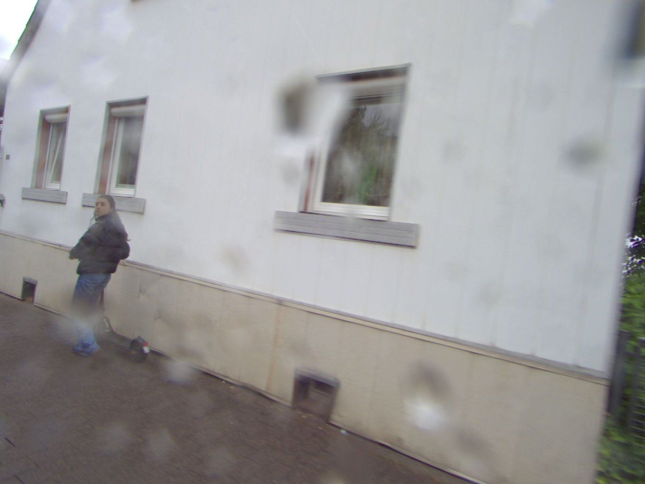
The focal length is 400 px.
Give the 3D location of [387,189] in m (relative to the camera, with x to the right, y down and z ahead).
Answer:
(0.62, -0.48, 3.86)

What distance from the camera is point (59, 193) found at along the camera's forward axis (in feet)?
19.4

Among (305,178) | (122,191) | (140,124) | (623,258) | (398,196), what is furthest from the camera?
(140,124)

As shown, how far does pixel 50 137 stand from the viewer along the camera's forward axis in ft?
21.7

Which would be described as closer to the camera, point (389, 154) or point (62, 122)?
point (389, 154)

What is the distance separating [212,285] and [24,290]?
13.5 feet

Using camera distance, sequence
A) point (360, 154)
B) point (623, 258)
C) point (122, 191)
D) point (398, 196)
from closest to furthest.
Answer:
point (623, 258)
point (398, 196)
point (360, 154)
point (122, 191)

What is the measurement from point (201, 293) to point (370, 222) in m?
2.05

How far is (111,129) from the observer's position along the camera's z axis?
5.63 meters

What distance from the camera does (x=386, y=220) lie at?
3551mm

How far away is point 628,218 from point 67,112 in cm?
725

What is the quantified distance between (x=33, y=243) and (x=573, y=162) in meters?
7.19

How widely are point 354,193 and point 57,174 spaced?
5.68 metres

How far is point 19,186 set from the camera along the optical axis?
668cm

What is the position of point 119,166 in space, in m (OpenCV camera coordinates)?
(-2.96, -1.06, 5.73)

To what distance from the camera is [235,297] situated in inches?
158

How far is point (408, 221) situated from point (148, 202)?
3332 millimetres

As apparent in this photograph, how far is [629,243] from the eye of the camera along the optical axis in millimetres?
2525

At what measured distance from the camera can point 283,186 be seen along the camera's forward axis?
12.8 ft

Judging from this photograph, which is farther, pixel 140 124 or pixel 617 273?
pixel 140 124

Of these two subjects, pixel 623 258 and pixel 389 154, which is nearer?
pixel 623 258

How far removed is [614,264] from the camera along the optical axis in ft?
8.41

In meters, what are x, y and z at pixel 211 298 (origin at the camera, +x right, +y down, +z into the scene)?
(-1.18, 0.57, 4.14)
